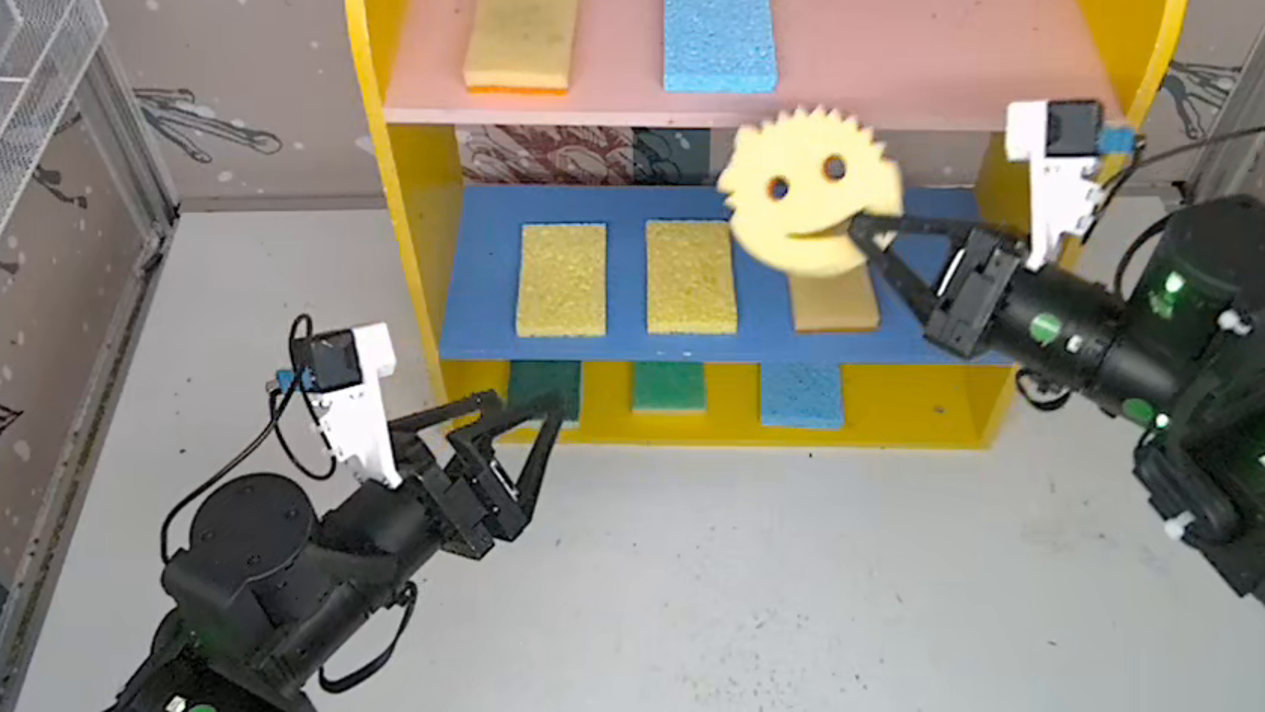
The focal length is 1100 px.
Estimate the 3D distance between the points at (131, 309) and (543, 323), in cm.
55.7
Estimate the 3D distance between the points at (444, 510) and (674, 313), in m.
0.380
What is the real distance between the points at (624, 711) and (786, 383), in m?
0.337
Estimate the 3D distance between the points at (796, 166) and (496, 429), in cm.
23.2
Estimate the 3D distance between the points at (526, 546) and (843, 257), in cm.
45.3
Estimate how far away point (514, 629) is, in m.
0.921
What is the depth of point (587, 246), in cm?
98.3
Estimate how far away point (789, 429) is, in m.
1.019
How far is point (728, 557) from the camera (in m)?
0.955
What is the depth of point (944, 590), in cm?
94.1
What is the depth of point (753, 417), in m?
1.034
